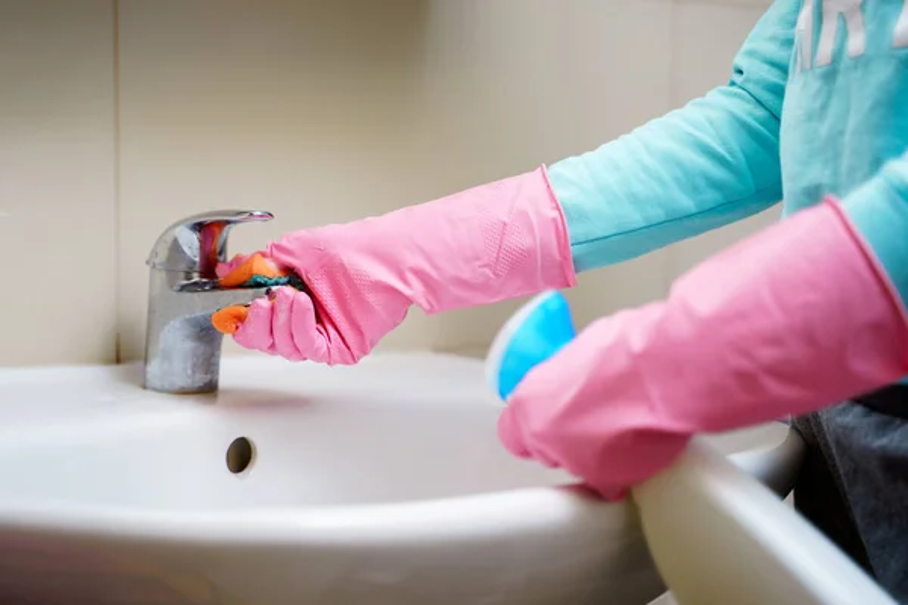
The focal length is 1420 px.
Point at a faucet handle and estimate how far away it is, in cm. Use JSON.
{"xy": [200, 241], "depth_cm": 111.3}
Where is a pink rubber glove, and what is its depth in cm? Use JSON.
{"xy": [409, 268], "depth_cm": 106.7}
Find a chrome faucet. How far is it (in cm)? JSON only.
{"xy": [191, 301], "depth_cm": 111.3}
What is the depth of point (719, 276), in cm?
78.8
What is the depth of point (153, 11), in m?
1.161
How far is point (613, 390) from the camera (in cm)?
79.9
